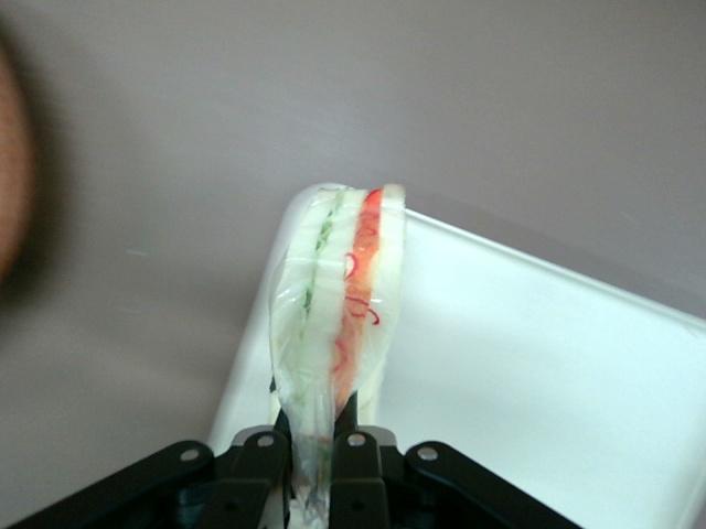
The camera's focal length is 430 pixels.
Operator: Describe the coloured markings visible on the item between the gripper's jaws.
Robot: It has pale layers with a green streak and an orange-red band marked with red squiggles.
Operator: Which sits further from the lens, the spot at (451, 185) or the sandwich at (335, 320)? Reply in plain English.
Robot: The spot at (451, 185).
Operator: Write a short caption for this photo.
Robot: Gripper holding a wrapped sandwich near a white tray
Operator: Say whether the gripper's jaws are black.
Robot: Yes, they are black.
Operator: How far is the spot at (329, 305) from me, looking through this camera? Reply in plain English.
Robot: Looks like 14.4 centimeters.
